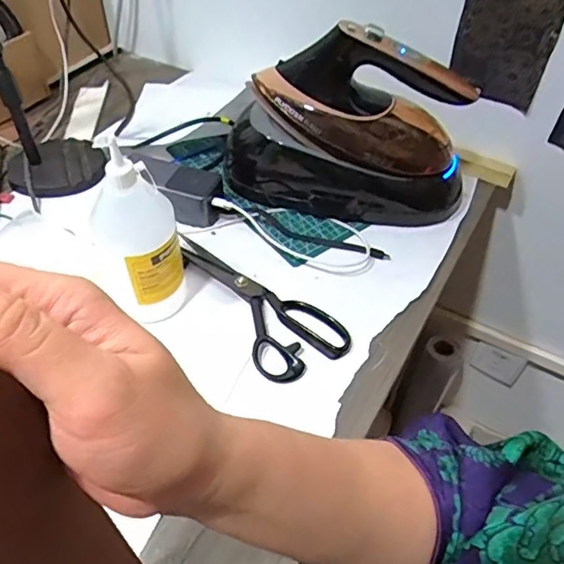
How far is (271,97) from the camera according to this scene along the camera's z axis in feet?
2.080

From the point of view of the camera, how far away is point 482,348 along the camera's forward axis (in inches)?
41.21

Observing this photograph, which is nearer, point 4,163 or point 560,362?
point 4,163

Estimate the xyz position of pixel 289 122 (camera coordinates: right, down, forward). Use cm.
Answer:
(0.9, -19.5, 64.3)

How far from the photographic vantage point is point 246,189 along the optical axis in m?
0.702

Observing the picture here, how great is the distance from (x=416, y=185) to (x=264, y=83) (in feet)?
0.742

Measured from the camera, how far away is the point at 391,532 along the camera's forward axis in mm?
293

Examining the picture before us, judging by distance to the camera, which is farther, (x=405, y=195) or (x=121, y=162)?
(x=405, y=195)

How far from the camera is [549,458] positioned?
36.0 centimetres

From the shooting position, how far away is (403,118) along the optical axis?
2.327 feet

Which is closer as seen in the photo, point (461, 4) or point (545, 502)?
point (545, 502)

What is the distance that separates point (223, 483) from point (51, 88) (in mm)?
843

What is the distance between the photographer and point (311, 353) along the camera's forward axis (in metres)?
0.539

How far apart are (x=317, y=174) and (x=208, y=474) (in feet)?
1.700

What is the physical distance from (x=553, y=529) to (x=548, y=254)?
2.602 ft

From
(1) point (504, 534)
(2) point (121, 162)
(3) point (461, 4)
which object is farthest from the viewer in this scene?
(3) point (461, 4)

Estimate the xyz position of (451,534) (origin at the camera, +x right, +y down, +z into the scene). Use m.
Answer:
(0.096, 0.143, 0.297)

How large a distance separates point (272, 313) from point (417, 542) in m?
0.301

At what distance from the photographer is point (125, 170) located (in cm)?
45.3

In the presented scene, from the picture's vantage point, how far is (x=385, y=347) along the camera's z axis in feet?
1.780

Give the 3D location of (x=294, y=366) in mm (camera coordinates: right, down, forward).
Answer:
(12, 84, 520)

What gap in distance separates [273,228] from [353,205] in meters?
0.107

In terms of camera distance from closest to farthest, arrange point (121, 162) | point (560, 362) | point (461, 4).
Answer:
point (121, 162), point (461, 4), point (560, 362)
